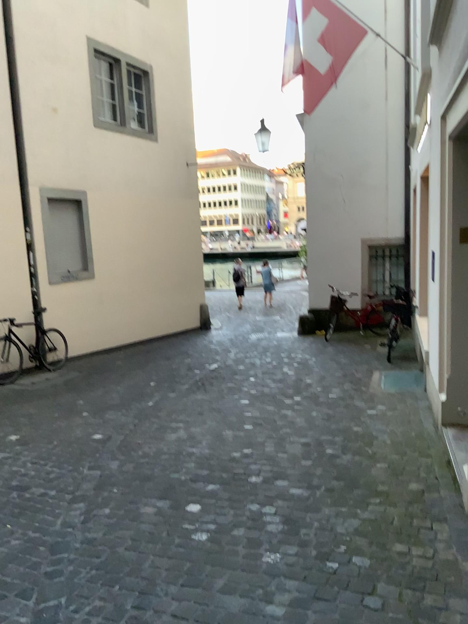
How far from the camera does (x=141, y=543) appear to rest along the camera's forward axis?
2691 mm

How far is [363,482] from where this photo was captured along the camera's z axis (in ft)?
10.7

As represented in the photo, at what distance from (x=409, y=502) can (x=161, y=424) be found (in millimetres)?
2443

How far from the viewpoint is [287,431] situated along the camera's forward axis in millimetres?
4359

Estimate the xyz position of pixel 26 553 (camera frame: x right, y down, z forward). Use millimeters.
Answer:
(-1077, 1296, 2703)

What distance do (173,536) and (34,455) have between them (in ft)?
6.20

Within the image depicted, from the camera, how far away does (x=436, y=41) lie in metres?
3.63

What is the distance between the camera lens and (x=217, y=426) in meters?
4.59

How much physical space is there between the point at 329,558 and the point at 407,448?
163cm

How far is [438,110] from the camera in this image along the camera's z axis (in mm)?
3896

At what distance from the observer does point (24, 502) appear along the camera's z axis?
3318 mm

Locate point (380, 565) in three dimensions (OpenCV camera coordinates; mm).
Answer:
(666, 1177, 2340)

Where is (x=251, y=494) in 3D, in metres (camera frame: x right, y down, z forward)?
(0.11, 1.16, 3.17)

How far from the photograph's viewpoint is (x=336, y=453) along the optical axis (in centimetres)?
380

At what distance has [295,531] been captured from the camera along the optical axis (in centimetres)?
269

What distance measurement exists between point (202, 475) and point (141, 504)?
20.6 inches
